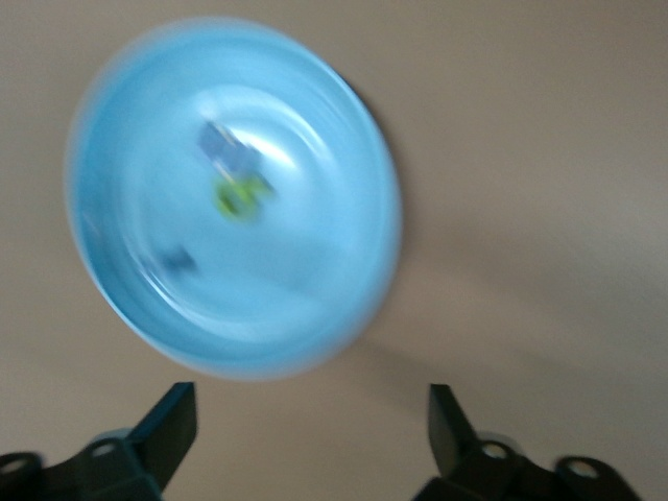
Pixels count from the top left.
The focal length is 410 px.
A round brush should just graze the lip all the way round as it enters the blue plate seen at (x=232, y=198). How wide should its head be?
19 centimetres
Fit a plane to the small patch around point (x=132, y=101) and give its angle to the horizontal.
25°
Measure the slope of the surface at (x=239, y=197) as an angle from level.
5°
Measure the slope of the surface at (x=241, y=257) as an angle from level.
1°
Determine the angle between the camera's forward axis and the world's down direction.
15°
